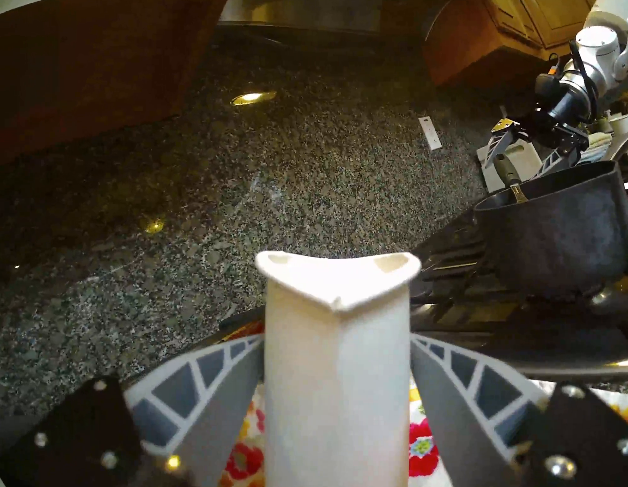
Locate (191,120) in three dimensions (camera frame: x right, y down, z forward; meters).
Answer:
(-0.219, -0.220, 0.542)

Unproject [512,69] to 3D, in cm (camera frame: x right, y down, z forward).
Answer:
(81.4, -73.1, 112.2)

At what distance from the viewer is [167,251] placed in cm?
48.1

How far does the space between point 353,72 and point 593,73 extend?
0.580 meters

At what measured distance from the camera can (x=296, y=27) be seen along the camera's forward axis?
658mm

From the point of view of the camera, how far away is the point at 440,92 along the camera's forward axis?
1073mm

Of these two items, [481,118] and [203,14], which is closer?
[203,14]

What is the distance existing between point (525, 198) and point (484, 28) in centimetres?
85.7

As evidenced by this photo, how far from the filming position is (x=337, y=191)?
27.56 inches

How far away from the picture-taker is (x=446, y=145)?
101.7cm

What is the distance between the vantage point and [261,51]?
0.652m

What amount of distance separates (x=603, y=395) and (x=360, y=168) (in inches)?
26.55

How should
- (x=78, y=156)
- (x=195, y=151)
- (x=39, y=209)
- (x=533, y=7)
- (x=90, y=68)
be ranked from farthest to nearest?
(x=533, y=7)
(x=195, y=151)
(x=78, y=156)
(x=39, y=209)
(x=90, y=68)

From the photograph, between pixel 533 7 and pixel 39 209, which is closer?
pixel 39 209

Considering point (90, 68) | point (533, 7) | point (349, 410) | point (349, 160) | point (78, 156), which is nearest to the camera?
point (349, 410)

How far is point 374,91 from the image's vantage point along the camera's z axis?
846mm

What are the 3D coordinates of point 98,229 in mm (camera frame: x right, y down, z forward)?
(-316, -21, 432)

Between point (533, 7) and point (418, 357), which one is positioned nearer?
point (418, 357)

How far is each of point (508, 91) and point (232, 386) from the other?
6.426 ft

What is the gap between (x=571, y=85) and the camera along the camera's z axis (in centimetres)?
38.4

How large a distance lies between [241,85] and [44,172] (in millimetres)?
386

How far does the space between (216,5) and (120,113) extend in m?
0.229

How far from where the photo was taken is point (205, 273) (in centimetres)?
50.7
